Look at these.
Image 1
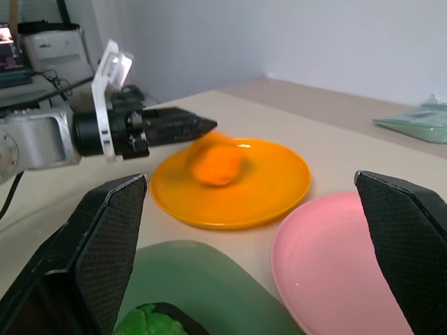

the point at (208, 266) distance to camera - 27 centimetres.
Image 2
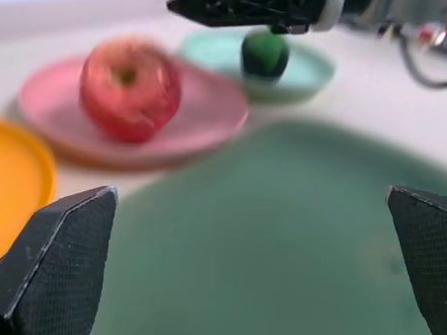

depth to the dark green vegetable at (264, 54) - 43 centimetres.
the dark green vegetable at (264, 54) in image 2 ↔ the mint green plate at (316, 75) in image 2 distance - 9 centimetres.
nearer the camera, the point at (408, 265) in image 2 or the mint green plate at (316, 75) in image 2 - The point at (408, 265) in image 2.
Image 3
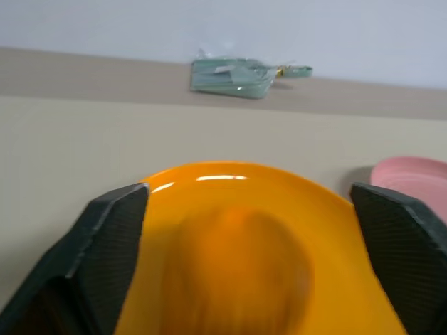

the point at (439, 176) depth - 30 centimetres.
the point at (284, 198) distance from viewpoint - 23 centimetres.
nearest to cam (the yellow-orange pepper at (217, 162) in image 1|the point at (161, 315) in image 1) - The point at (161, 315) in image 1.
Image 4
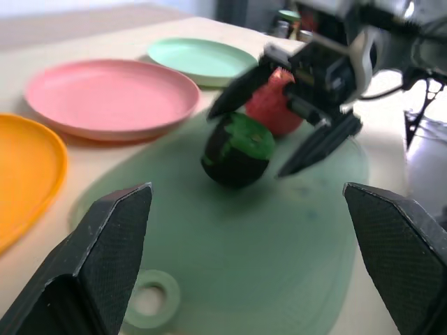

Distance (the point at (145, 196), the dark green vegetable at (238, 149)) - 12 centimetres.
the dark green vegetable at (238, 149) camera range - 21 centimetres.
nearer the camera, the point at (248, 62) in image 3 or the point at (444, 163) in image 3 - The point at (444, 163) in image 3.
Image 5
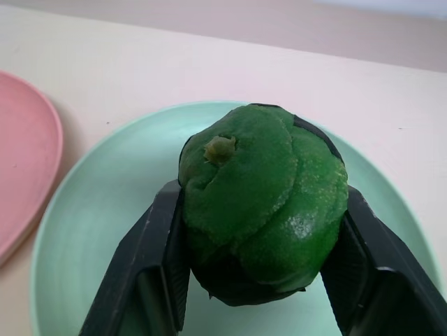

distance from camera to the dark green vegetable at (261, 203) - 6 centimetres.
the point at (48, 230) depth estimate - 14 centimetres.
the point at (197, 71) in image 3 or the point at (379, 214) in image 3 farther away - The point at (197, 71) in image 3.
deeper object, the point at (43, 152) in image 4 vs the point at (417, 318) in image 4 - The point at (43, 152) in image 4.
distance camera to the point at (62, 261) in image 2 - 7 centimetres.
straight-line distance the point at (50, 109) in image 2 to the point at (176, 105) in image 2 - 12 centimetres.
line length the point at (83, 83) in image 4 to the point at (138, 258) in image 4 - 36 centimetres.
